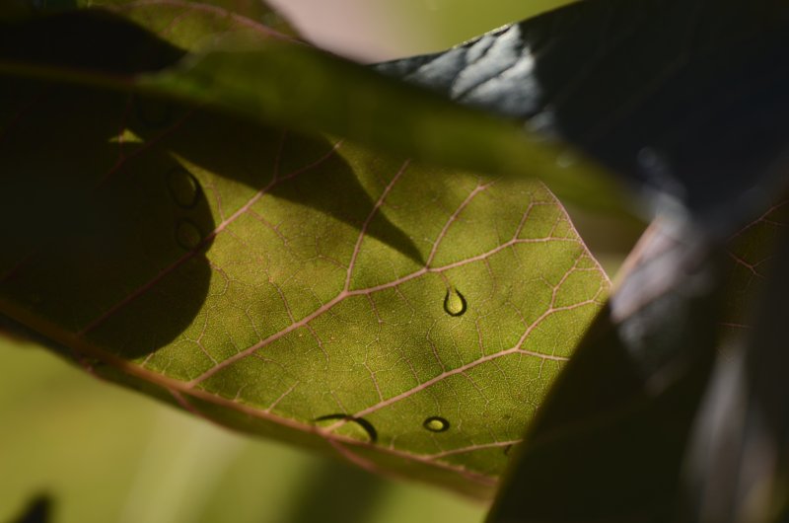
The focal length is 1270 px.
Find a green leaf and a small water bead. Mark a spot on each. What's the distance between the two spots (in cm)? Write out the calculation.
Green leaf: at (625, 394), depth ~ 8.6 cm
Small water bead: at (349, 426), depth ~ 11.8 cm
Difference across the image ~ 2.1 cm
Depth difference = 11.8 - 8.6 = 3.2 cm
Straight-line distance = sqrt(difference across the image**2 + depth difference**2) = sqrt(2.1**2 + 3.2**2) = 3.8 cm
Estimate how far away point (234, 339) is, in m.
0.111
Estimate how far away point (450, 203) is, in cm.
10.6
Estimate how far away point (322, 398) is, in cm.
11.4
